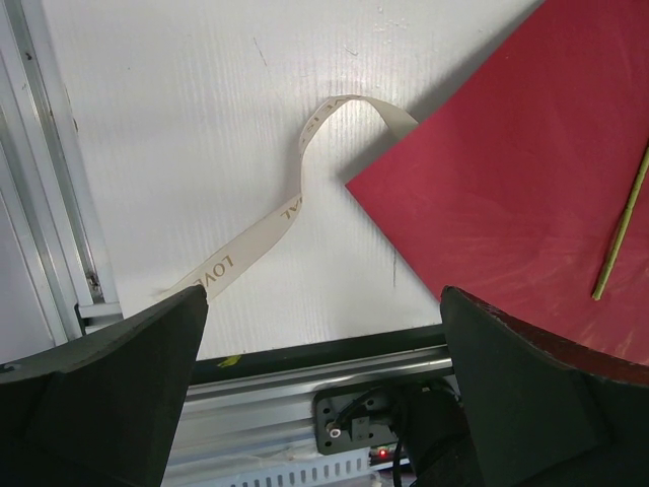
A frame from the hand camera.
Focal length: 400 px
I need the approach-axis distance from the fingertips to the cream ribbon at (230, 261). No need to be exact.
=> 9 centimeters
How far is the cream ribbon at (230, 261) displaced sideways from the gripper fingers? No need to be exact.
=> left by 7 centimeters
